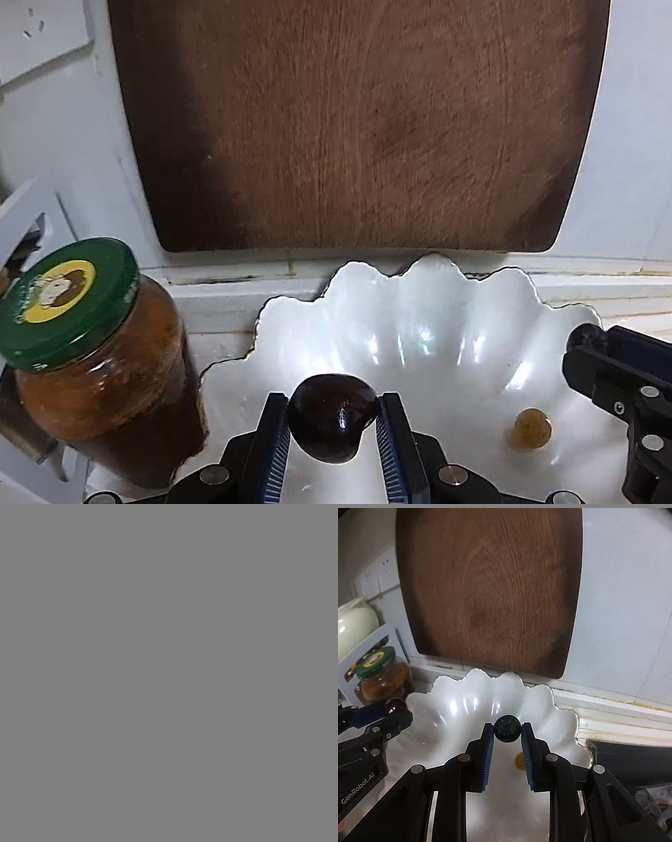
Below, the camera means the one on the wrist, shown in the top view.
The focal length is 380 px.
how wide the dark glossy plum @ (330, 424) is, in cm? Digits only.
2.4

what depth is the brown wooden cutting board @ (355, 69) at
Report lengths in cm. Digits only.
16.2

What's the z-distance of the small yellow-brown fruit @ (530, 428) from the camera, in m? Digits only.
0.219

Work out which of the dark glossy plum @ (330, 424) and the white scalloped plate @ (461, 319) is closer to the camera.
dark glossy plum

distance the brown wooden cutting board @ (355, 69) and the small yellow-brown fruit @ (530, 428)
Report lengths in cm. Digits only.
23.8

